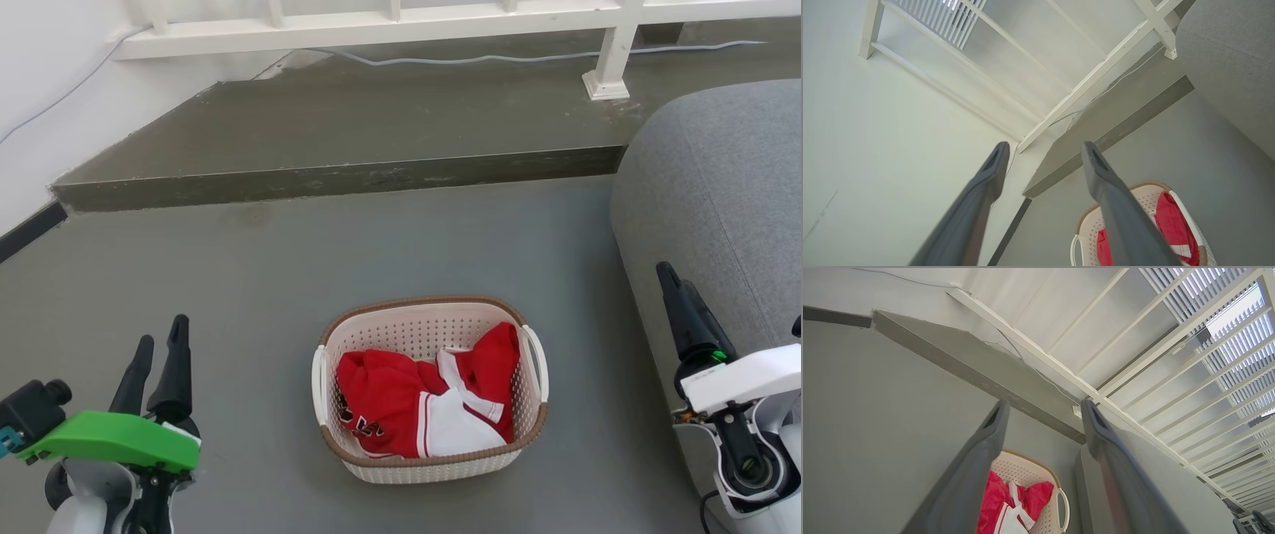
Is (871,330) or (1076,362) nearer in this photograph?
(871,330)

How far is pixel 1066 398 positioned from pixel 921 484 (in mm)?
837

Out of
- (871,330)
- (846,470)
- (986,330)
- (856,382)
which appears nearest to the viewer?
(846,470)

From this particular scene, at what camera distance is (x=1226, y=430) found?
116.1cm

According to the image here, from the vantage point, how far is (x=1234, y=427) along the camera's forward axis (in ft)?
3.743

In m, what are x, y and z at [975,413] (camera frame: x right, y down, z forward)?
(-0.238, 0.066, 0.681)

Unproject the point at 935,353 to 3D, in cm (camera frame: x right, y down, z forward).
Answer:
(-39.1, -15.7, 67.3)

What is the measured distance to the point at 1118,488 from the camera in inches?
2.38

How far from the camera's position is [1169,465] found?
0.678m

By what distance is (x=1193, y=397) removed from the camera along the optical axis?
1050 millimetres

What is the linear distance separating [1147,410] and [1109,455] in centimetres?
123.7

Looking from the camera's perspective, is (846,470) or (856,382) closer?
(846,470)

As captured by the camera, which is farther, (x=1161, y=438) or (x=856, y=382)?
(x=1161, y=438)

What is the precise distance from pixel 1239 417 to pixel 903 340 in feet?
6.183

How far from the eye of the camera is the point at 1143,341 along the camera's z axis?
40.13 inches

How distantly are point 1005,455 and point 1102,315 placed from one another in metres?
0.848

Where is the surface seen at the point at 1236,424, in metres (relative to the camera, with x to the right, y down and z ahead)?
(1.316, 0.194, 1.129)

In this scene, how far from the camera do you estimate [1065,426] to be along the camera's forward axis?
3.030 feet

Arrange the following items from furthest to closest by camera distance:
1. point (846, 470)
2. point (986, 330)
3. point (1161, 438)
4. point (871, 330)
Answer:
point (1161, 438)
point (986, 330)
point (871, 330)
point (846, 470)

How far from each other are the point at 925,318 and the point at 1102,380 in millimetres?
1007

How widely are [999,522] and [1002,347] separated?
2.680ft

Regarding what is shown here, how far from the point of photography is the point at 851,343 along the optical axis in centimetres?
52.9

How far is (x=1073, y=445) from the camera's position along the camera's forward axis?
0.963m
